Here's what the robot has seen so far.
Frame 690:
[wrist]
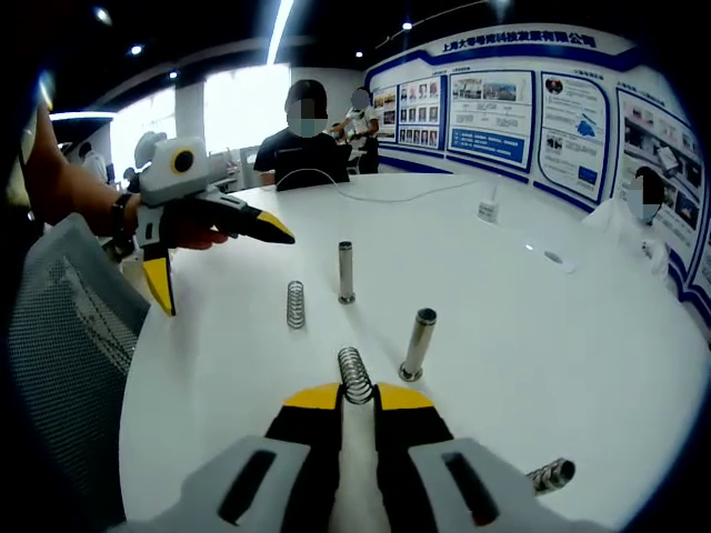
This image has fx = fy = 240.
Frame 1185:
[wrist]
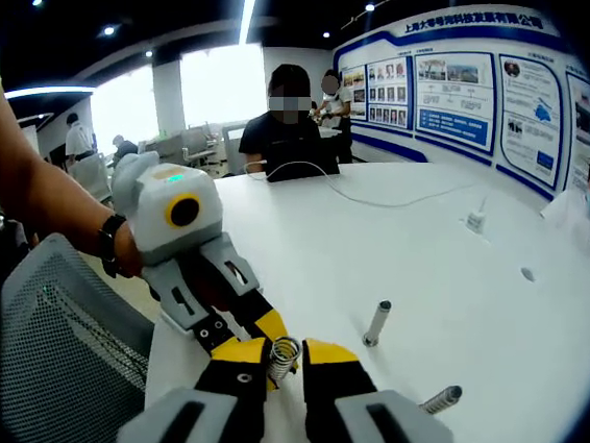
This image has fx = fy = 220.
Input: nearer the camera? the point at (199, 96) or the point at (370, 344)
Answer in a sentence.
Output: Weighing the point at (199, 96) against the point at (370, 344) for camera distance, the nearer is the point at (370, 344).
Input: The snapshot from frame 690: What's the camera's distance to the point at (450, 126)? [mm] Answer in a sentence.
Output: The distance from the camera to the point at (450, 126) is 2299 mm.
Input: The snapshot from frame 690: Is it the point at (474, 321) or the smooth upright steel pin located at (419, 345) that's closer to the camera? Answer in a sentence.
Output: In the depth comparison of the point at (474, 321) and the smooth upright steel pin located at (419, 345), the closer one is the smooth upright steel pin located at (419, 345).
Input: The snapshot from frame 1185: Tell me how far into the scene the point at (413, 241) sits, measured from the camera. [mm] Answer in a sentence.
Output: Measured from the camera, the point at (413, 241) is 341 mm away.
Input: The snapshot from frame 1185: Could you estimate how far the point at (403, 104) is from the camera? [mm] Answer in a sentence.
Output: The point at (403, 104) appears at a camera distance of 2463 mm.
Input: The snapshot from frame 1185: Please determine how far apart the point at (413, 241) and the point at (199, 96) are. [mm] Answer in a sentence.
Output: A string stretched from the point at (413, 241) to the point at (199, 96) would measure 4743 mm.
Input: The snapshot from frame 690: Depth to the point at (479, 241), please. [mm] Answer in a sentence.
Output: The z-distance from the camera to the point at (479, 241) is 342 mm.
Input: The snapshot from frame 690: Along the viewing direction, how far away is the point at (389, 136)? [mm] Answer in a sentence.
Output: The distance between the lens and the point at (389, 136) is 3580 mm.
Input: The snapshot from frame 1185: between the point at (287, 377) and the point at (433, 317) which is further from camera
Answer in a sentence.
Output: Comparing the point at (287, 377) with the point at (433, 317), the object at greater depth is the point at (433, 317).
